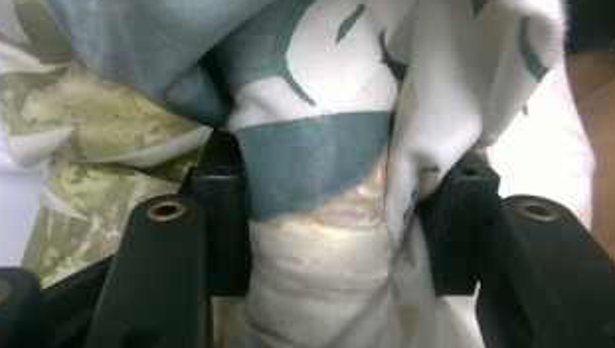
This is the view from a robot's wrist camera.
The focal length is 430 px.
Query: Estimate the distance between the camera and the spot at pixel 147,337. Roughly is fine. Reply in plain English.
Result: The estimated depth of the spot at pixel 147,337 from the camera is 5 centimeters.
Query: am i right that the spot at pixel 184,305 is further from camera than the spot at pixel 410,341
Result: no
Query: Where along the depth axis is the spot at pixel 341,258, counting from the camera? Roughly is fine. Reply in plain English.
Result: The scene depth at the spot at pixel 341,258 is 8 centimeters.
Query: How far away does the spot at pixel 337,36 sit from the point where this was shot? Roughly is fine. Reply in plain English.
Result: The spot at pixel 337,36 has a depth from the camera of 8 centimeters.
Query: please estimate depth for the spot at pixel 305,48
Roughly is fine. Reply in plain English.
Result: The camera sees the spot at pixel 305,48 at a depth of 7 centimeters.
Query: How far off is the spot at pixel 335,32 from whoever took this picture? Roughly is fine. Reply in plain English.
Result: In camera coordinates, the spot at pixel 335,32 has a depth of 7 centimeters.
